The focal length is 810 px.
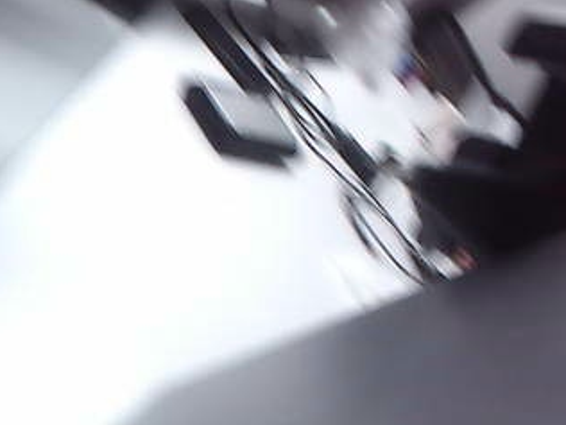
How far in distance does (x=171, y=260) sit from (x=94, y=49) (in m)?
0.23

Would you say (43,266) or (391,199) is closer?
(43,266)

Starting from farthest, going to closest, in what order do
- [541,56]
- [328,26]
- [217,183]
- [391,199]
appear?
[328,26], [391,199], [217,183], [541,56]

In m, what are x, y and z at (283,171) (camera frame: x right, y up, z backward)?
(0.001, 0.045, -0.892)

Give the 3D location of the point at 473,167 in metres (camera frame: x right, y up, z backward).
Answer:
(0.082, 0.019, -0.362)

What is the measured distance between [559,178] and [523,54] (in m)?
0.07

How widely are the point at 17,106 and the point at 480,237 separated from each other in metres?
0.21

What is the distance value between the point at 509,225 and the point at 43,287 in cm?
23.8

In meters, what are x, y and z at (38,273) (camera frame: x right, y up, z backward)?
(-0.133, -0.033, -0.432)

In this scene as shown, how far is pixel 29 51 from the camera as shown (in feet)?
1.09

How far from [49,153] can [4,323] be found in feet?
0.56

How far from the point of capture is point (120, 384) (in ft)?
1.39

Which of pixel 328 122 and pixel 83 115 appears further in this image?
pixel 328 122

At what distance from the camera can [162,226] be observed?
58.5 centimetres

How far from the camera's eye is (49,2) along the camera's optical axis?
31.6 cm

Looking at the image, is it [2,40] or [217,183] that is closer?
[2,40]

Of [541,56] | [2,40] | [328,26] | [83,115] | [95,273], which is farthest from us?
[328,26]

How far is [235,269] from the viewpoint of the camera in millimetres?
634

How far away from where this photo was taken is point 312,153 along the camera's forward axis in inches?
39.36

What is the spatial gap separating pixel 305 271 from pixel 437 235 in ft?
1.23

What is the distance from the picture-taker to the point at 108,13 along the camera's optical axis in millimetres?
343

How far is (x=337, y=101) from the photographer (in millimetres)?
1270

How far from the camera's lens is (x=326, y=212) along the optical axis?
899 millimetres
